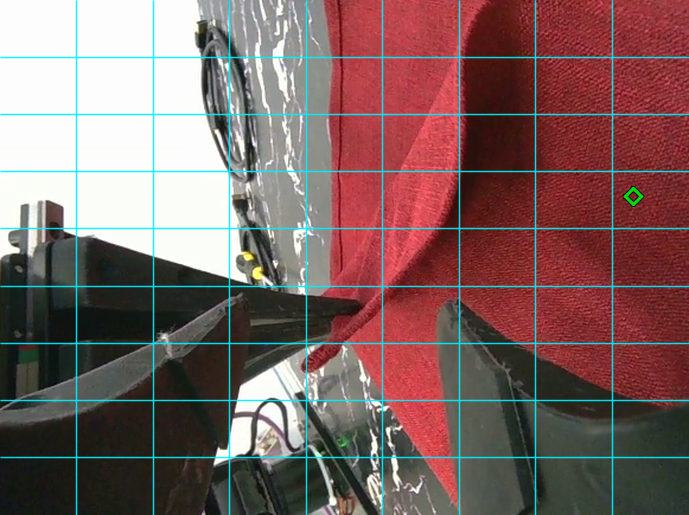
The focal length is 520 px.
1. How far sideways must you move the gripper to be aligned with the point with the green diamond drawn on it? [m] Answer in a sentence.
The horizontal offset in the image from the tool tip to the point with the green diamond drawn on it is 0.08m right.
